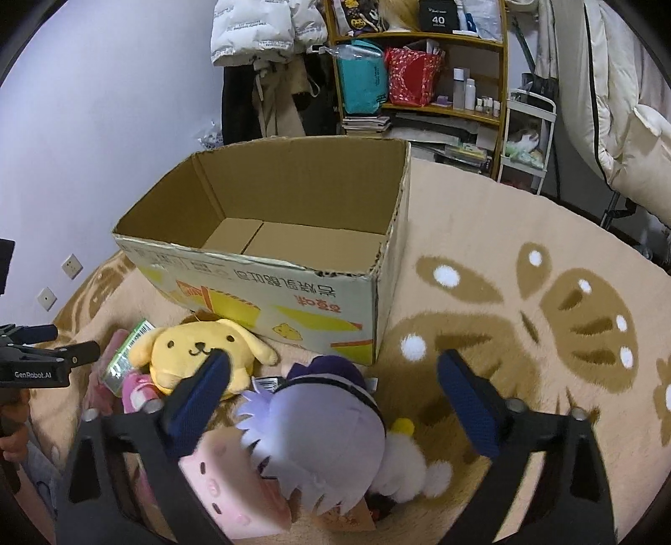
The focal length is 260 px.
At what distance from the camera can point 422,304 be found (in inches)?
8.59

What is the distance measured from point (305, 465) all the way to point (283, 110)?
3.994 feet

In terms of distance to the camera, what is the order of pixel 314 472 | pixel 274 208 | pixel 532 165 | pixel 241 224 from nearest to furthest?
pixel 314 472 → pixel 274 208 → pixel 241 224 → pixel 532 165

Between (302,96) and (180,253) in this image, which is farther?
(302,96)

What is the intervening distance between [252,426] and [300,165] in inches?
8.69

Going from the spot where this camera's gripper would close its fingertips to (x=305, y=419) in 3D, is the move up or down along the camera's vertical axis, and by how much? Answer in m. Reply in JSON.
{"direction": "down", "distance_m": 0.022}

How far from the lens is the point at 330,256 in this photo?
261 mm

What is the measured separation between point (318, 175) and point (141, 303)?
26.5 cm

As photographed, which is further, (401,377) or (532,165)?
(532,165)

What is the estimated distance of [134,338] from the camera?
172mm

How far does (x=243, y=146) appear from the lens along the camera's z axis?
23.0 cm

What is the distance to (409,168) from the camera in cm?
16.5

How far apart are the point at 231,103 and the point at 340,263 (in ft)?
3.442

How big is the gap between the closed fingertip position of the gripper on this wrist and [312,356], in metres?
0.077

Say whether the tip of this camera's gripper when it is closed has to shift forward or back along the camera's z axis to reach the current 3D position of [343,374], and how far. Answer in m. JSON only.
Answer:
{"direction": "forward", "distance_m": 0.020}

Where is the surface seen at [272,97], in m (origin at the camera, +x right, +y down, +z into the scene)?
(-0.270, -0.780, 0.901)

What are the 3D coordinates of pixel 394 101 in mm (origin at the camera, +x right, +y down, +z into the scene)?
(241, -711, 846)

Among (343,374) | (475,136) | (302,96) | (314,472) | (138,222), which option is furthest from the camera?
(302,96)

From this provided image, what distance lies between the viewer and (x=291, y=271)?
0.112 meters

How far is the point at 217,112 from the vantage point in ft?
3.329

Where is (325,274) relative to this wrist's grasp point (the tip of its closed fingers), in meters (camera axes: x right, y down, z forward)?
(-0.005, -0.038, -0.021)

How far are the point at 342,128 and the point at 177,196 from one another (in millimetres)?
989

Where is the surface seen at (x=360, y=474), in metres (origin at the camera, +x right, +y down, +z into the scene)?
(0.011, 0.084, 0.088)

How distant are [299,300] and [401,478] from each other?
11.5 cm

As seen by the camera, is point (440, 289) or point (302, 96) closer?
point (440, 289)

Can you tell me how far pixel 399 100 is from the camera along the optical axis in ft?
2.737

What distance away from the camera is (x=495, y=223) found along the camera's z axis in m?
0.285
